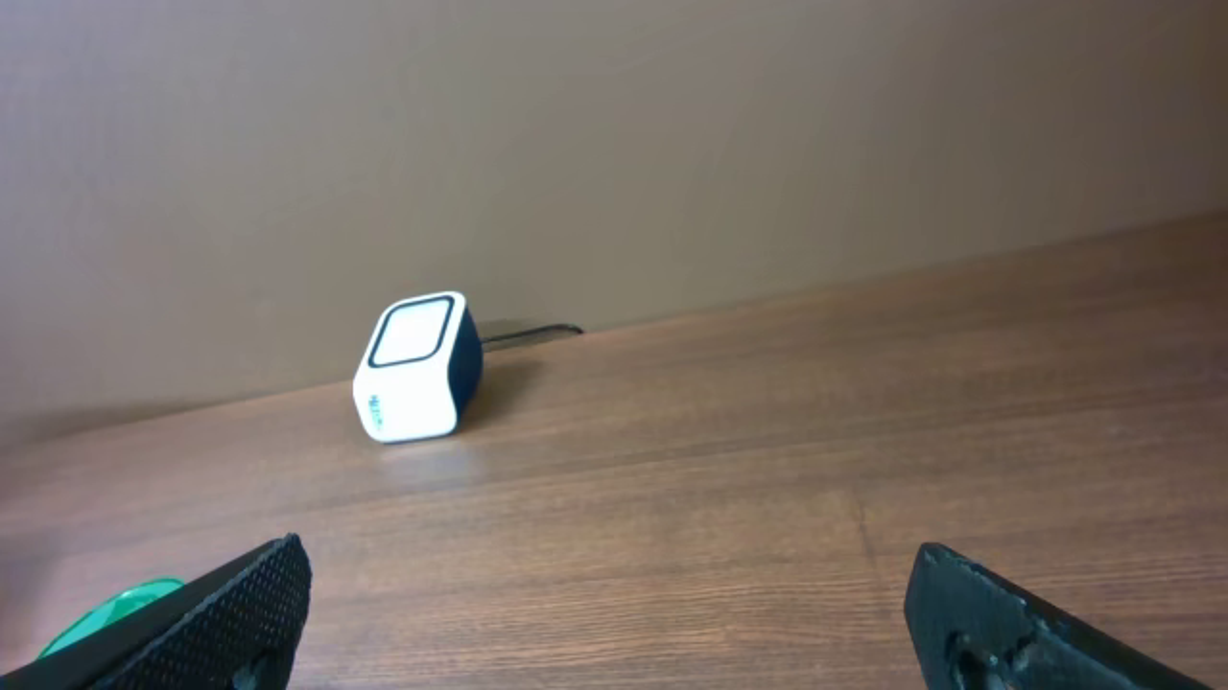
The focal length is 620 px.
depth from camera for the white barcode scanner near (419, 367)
Approximately 51.3 cm.
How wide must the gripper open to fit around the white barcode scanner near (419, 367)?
Looks like 11.5 cm.
